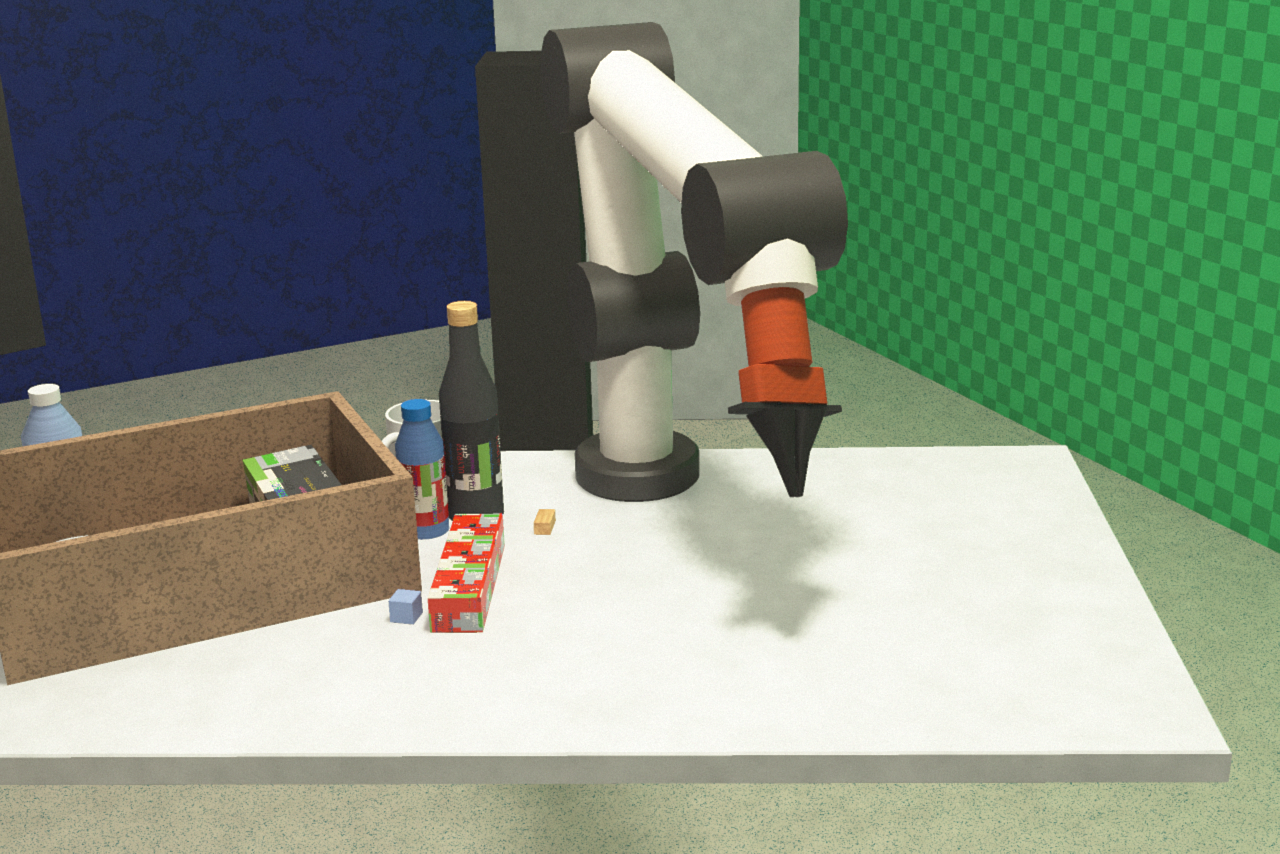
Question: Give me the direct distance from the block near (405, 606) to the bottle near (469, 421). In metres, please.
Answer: 0.24

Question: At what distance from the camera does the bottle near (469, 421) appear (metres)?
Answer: 1.68

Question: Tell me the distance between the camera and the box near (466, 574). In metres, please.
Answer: 1.54

